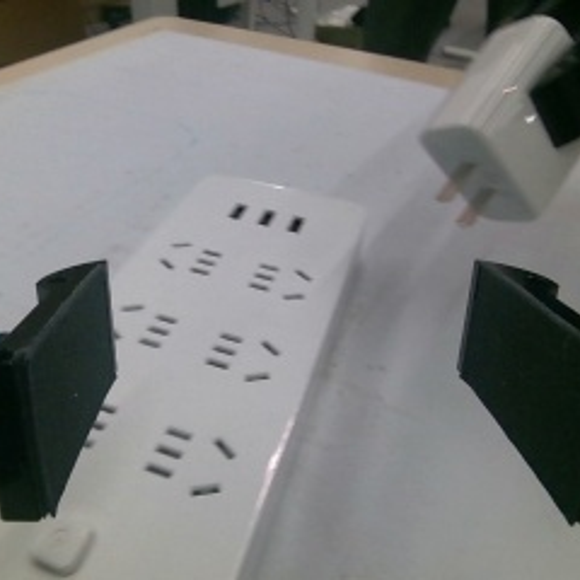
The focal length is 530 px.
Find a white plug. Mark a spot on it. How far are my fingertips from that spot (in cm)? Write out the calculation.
Where the fingertips would meet: at (286, 324), depth ≈ 11.4 cm
White plug: at (489, 146), depth ≈ 16.4 cm
Ahead = object depth − fingertip depth = 16.4 − 11.4 = 5.0 cm
Right of the fingertips ≈ 6.8 cm
Down from the fingertips ≈ -5.3 cm
Distance = √(ahead² + right² + down²) = √(5.0² + 6.8² + (-5.3)²) = 10.0 cm
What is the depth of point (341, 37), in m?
1.907
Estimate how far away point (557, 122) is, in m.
0.165
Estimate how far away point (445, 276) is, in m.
0.262
